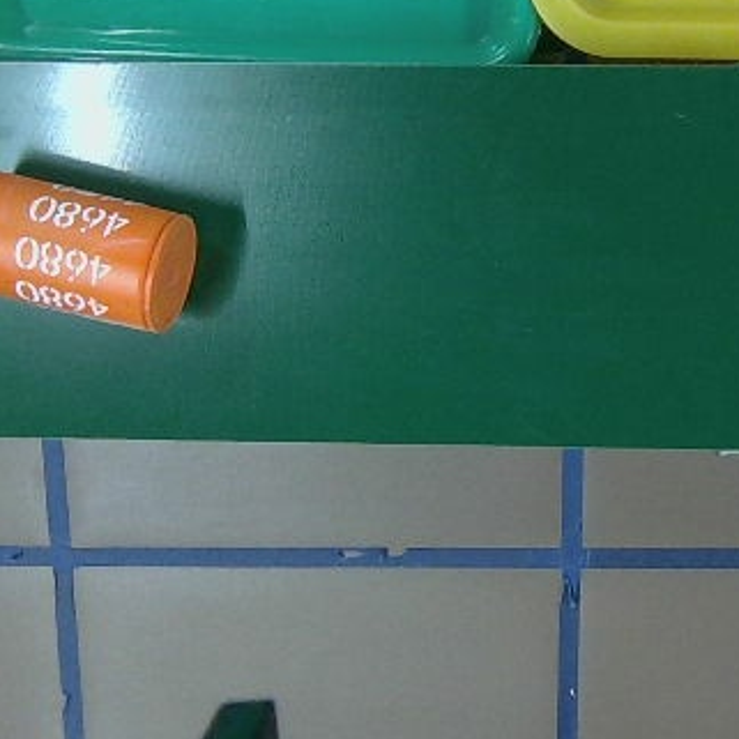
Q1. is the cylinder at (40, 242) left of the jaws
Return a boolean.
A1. True

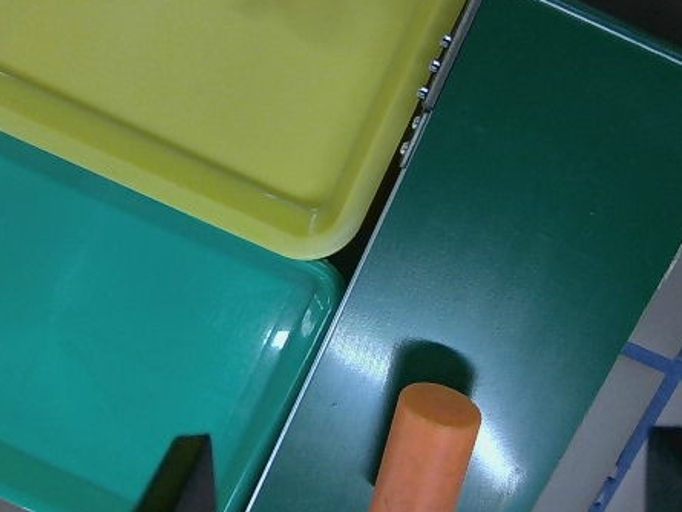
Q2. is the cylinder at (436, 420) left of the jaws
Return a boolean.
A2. False

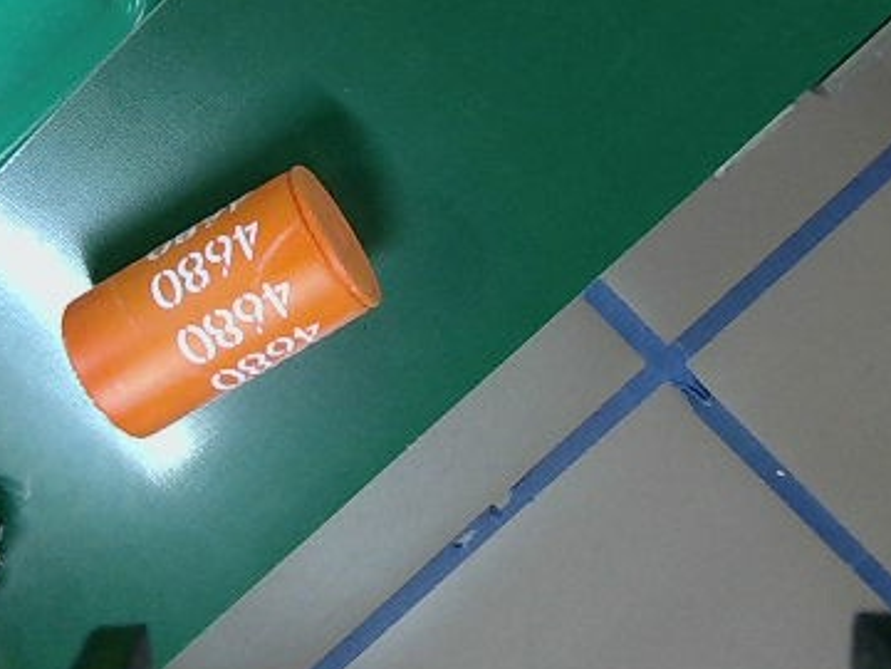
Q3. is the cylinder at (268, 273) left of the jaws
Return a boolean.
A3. True

